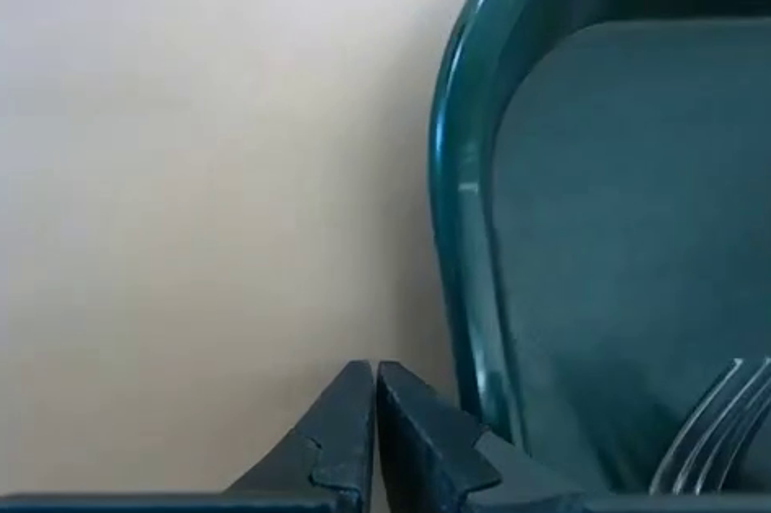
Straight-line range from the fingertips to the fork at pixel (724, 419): 99 mm.
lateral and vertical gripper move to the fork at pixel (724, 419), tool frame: Right by 94 mm / down by 23 mm.
